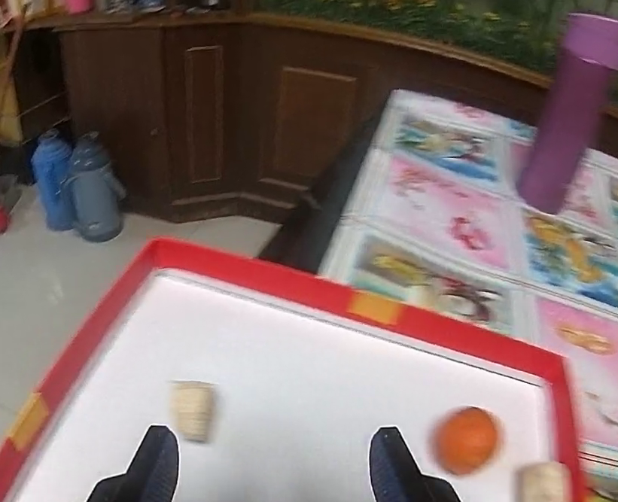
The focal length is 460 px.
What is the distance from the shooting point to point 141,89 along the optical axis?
52.19 inches

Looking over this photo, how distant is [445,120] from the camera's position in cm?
58.2

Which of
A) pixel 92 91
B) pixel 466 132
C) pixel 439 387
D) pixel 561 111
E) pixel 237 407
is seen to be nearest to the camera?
pixel 237 407

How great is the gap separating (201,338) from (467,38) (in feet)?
4.172

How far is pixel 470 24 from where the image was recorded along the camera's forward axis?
1.182 meters

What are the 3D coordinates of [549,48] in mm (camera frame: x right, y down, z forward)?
(702, -612, 1139)

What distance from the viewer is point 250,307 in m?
0.265

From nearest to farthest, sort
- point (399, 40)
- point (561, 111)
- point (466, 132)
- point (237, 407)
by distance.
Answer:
point (237, 407), point (561, 111), point (466, 132), point (399, 40)

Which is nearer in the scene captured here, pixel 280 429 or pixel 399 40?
pixel 280 429

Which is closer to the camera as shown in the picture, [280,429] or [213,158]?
[280,429]

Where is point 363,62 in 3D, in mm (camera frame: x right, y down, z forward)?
(160, -544, 1257)

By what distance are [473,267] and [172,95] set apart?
4.039 feet

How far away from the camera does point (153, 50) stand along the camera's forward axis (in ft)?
4.053

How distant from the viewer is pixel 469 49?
1194 millimetres

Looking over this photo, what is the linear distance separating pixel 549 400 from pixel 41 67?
2.038 meters

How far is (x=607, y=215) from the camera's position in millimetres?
480

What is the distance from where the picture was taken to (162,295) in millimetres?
261

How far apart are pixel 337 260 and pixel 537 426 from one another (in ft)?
0.555

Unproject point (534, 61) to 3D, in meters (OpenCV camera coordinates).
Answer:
(0.656, -0.570, 1.165)

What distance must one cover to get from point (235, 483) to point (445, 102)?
0.586 m

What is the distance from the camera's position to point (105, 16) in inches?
48.98

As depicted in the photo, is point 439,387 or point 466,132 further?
point 466,132

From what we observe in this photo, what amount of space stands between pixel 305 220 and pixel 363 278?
0.091 m
